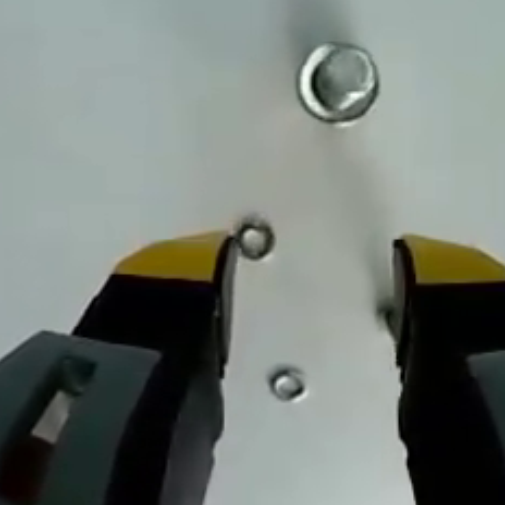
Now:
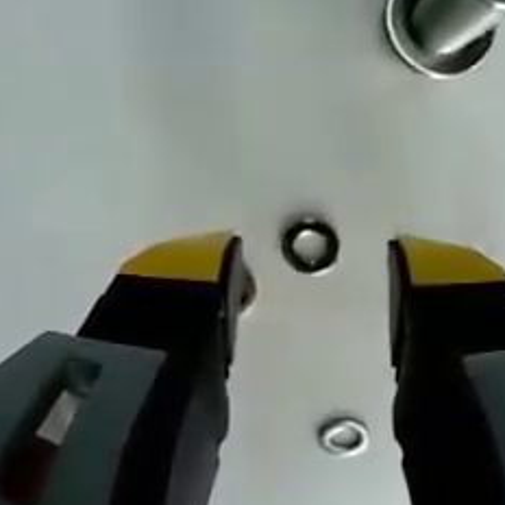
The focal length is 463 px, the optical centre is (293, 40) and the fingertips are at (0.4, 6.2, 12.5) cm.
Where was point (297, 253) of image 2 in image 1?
[244, 246]
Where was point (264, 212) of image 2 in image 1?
[226, 214]
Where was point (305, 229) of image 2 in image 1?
[250, 229]
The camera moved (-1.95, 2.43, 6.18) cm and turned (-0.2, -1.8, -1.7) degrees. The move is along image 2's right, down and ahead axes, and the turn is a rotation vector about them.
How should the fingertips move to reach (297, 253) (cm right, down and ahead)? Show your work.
In image 1: (244, 246)
Lens distortion: too large to triangulate
Depth ~ 14.4 cm
Right of the camera ~ 0.1 cm
Down from the camera ~ 7.1 cm
Offset = (right, down, depth) - fingertips = (0.1, 7.1, 14.4) - (0.4, 6.2, 12.5) = (-0.3, 0.9, 1.9) cm
If I closed now, would that point be between the fingertips? no
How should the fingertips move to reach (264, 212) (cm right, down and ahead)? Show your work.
In image 1: (226, 214)
Lens distortion: too large to triangulate
Depth ~ 14.7 cm
Right of the camera ~ -1.0 cm
Down from the camera ~ 5.7 cm
Offset = (right, down, depth) - fingertips = (-1.0, 5.7, 14.7) - (0.4, 6.2, 12.5) = (-1.4, -0.5, 2.2) cm
If I closed now, would that point be between the fingertips? no
